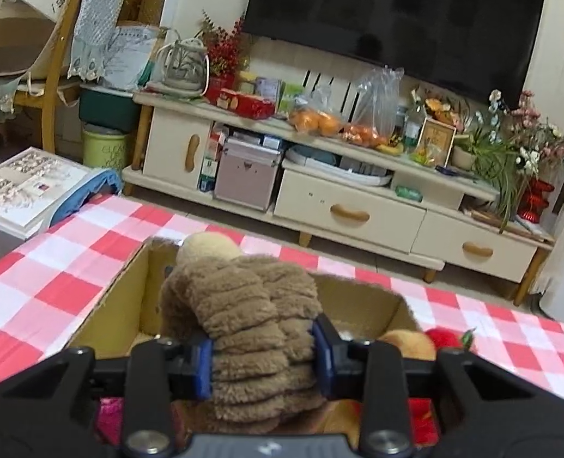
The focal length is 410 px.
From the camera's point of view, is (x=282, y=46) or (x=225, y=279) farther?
(x=282, y=46)

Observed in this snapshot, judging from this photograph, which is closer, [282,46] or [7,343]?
[7,343]

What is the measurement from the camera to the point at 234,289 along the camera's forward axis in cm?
11.9

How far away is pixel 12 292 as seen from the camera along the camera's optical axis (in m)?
0.31

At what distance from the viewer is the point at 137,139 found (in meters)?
1.40

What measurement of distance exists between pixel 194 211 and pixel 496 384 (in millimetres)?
1409

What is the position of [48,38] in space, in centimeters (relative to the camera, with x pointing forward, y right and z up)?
(117.3, -83.2, 68.8)

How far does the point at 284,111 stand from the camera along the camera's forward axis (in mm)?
1385

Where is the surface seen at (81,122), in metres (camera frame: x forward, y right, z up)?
(1.506, -0.829, 0.444)

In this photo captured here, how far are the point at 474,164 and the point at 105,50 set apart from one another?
4.823 ft

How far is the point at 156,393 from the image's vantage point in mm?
75

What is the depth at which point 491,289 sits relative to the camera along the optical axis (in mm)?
1465

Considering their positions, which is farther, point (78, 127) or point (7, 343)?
point (78, 127)

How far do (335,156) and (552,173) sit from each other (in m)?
0.96

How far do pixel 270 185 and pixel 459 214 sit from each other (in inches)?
26.11

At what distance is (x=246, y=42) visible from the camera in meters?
1.45

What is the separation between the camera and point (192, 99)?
1.35 meters

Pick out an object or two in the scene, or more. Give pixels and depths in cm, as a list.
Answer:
- cardboard box (119, 298): 23.5 cm
